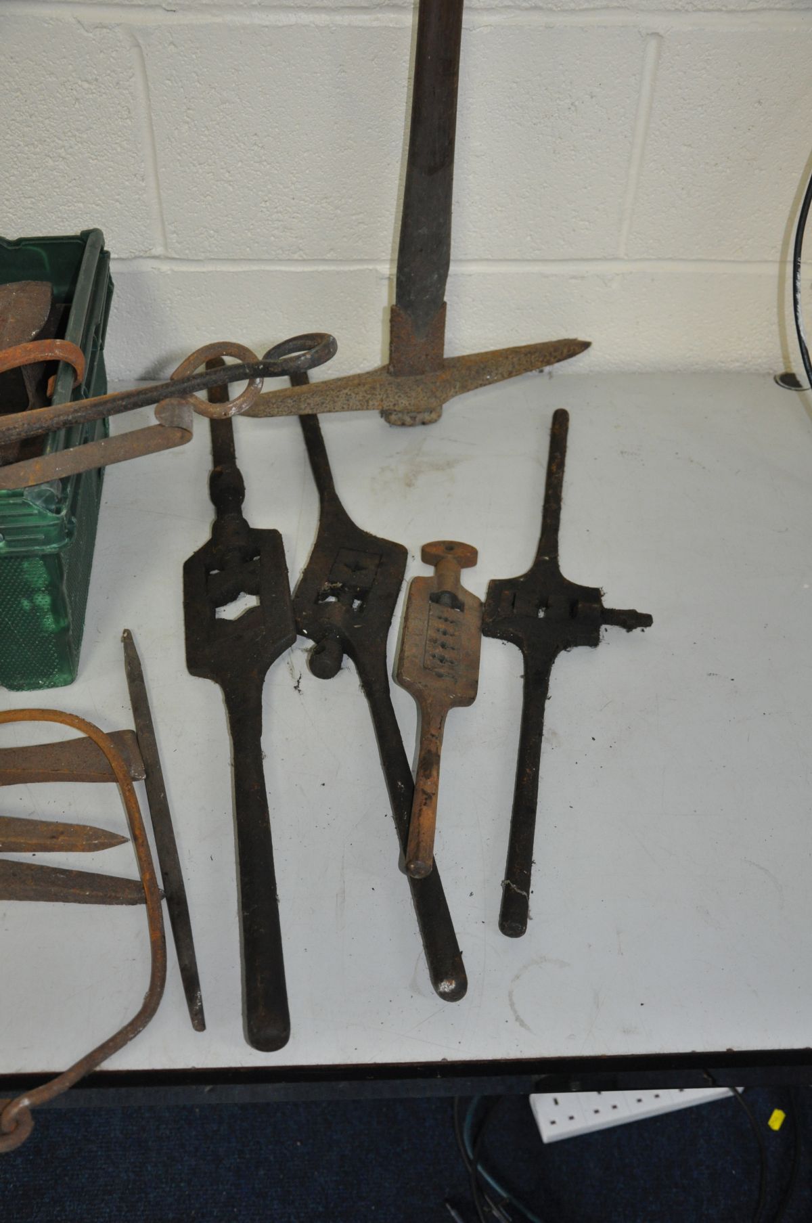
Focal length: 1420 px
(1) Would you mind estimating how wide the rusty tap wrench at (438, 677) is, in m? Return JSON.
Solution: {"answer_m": 0.069}
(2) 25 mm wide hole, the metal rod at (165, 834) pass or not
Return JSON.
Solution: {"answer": true}
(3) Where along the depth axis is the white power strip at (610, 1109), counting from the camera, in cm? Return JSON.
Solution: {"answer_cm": 138.5}
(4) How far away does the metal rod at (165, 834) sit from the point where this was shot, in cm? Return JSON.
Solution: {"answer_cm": 110.1}
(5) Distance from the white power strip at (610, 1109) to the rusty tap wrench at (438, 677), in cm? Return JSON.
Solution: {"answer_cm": 50.4}
